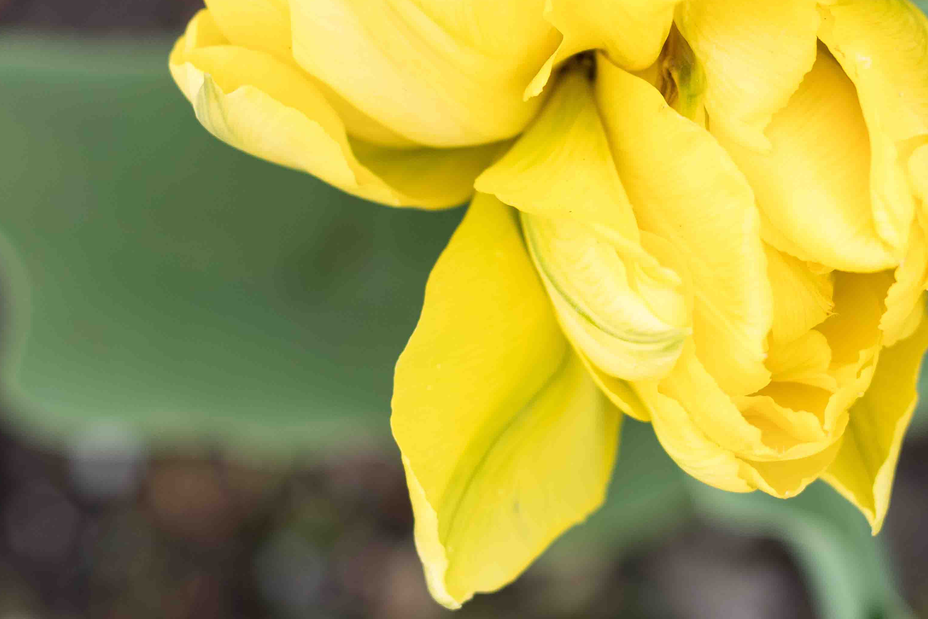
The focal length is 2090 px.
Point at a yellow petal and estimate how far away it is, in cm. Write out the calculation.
Position in the image: (494, 415)
Edges: (488, 197), (498, 585)
Size in the image = sqrt((498 - 488)**2 + (585 - 197)**2) = 388 px
True size ~ 3.8 cm
Distance = focal length * true size / size in the image = 2090 * 3.8 / 388 = 20.5 cm
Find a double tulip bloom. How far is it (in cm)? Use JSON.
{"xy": [573, 43], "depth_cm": 20.1}
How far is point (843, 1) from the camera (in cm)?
19.8
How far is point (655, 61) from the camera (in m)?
0.205
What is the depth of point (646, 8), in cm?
19.5
